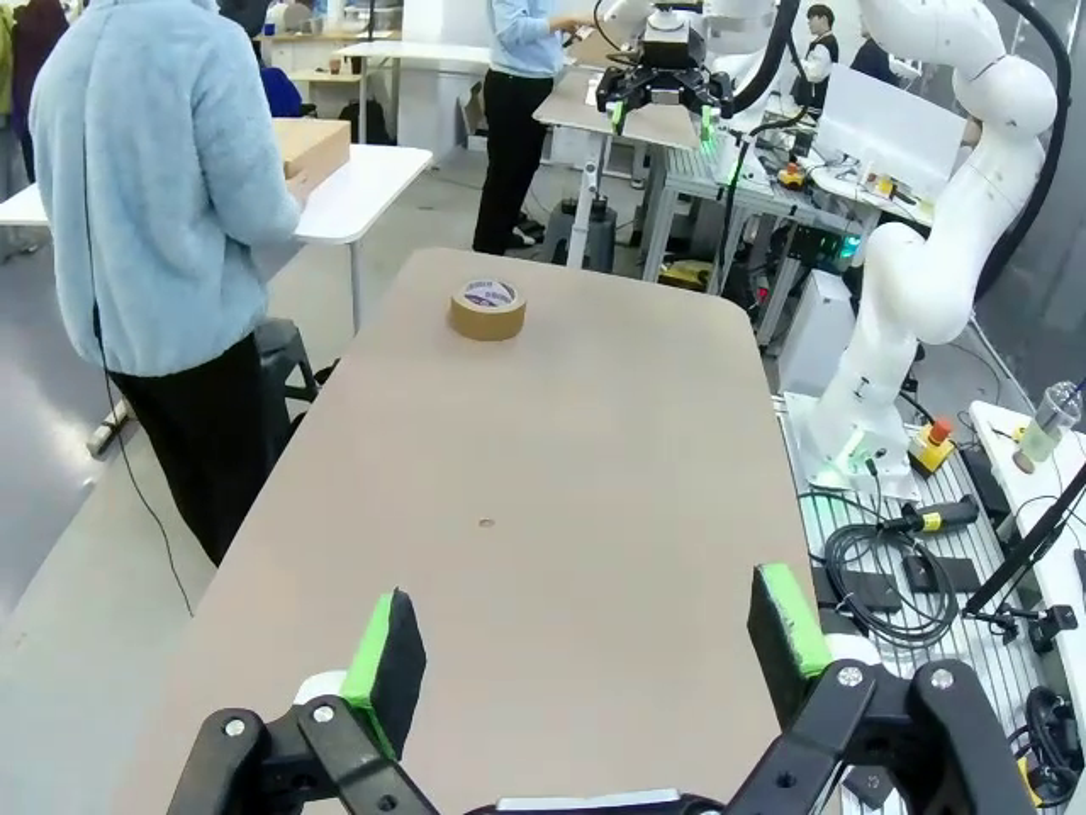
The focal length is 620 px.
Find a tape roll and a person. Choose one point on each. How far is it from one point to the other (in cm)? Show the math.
Tape roll: at (486, 309), depth ≈ 83.6 cm
Person: at (160, 185), depth ≈ 63.6 cm
Gap across the image ≈ 43.0 cm
Depth gap = 83.6 − 63.6 = 20.0 cm
Distance = √(gap across the image² + depth gap²) = √(43.0² + 20.0²) = 47.4 cm
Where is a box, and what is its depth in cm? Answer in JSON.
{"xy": [313, 146], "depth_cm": 120.1}
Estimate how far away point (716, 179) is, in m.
2.224
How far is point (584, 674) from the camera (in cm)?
50.5
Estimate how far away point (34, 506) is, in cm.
147.3
